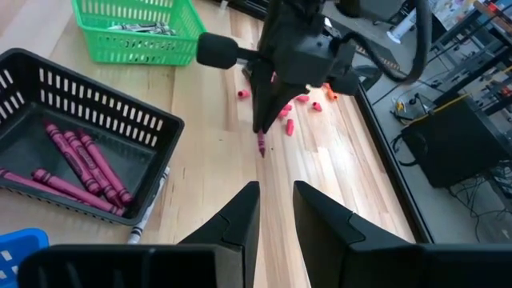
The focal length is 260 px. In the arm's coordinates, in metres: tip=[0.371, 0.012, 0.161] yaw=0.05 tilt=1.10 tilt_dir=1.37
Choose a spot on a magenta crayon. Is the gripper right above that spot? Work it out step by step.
Magenta crayon: at (42, 175)
Where the gripper would land: (183, 276)
Gap right in the image ≈ -0.134 m
Gap up in the image ≈ 0.061 m
Image right, in the arm's axes = (cos(yaw), sin(yaw)) = (cos(0.05), sin(0.05)) = (0.999, 0.050)
Image up, in the arm's axes = (-sin(yaw), cos(yaw)) = (-0.050, 0.999)
Move = gap right * image right + gap up * image up = -0.134 * (0.999, 0.050) + 0.061 * (-0.050, 0.999) = (-0.137, 0.054) m
Goal = tip + move = (0.371, 0.012) + (-0.137, 0.054) = (0.234, 0.066) m
Length of the move = sqrt((-0.137)^2 + 0.054^2) = 0.147 m
Lined up (within 0.02 m)? 0.147 >= 0.02, so no
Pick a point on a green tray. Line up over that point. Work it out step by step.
Green tray: at (116, 46)
Where the gripper would land: (183, 276)
Gap right in the image ≈ -0.131 m
Gap up in the image ≈ 0.227 m
Image right, in the arm's axes = (cos(yaw), sin(yaw)) = (cos(0.05), sin(0.05)) = (0.999, 0.050)
Image up, in the arm's axes = (-sin(yaw), cos(yaw)) = (-0.050, 0.999)
Move = gap right * image right + gap up * image up = -0.131 * (0.999, 0.050) + 0.227 * (-0.050, 0.999) = (-0.142, 0.220) m
Goal = tip + move = (0.371, 0.012) + (-0.142, 0.220) = (0.229, 0.232) m
Length of the move = sqrt((-0.142)^2 + 0.220^2) = 0.262 m
Already lined up (within 0.02 m)? 0.262 >= 0.02, so no
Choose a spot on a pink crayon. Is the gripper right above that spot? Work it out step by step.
Pink crayon: at (110, 194)
Where the gripper would land: (183, 276)
Gap right in the image ≈ -0.079 m
Gap up in the image ≈ 0.058 m
Image right, in the arm's axes = (cos(yaw), sin(yaw)) = (cos(0.05), sin(0.05)) = (0.999, 0.050)
Image up, in the arm's axes = (-sin(yaw), cos(yaw)) = (-0.050, 0.999)
Move = gap right * image right + gap up * image up = -0.079 * (0.999, 0.050) + 0.058 * (-0.050, 0.999) = (-0.082, 0.054) m
Goal = tip + move = (0.371, 0.012) + (-0.082, 0.054) = (0.289, 0.066) m
Length of the move = sqrt((-0.082)^2 + 0.054^2) = 0.098 m
Lined up (within 0.02 m)? 0.098 >= 0.02, so no
